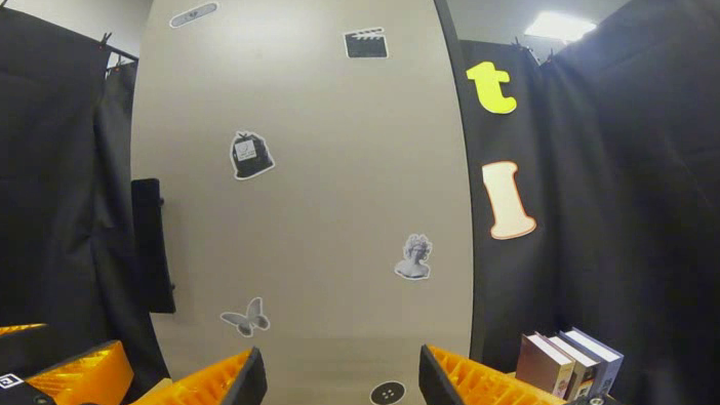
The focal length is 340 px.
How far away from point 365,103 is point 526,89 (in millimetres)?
1126

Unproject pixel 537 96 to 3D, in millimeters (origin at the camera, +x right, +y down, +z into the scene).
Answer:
(706, -469, 1100)

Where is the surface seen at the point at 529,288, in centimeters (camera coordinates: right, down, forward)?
(53.4, 30.0, 90.0)

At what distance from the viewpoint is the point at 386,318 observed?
30.3 centimetres

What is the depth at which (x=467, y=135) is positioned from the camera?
1.048 ft

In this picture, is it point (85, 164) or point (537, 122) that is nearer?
point (85, 164)

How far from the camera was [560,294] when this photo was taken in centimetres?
89.5

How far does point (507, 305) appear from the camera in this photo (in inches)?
34.72

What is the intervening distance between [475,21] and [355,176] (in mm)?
2002

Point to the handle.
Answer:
[149,245]

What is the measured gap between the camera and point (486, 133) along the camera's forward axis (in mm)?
1052

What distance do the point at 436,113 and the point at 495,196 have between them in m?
0.756

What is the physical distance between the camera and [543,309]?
2.918ft

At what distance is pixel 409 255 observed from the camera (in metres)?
0.310

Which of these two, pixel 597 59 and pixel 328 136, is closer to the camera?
pixel 328 136

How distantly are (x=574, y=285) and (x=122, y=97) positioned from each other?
5.422ft

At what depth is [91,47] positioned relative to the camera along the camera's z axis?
0.744 metres

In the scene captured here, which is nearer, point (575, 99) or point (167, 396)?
point (167, 396)
